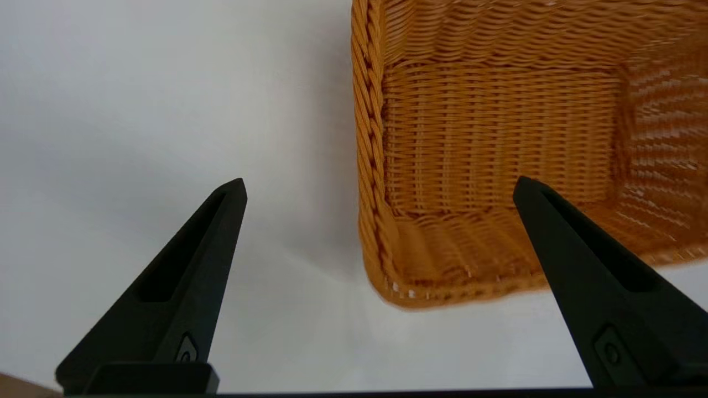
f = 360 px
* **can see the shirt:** no
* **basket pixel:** x=497, y=149
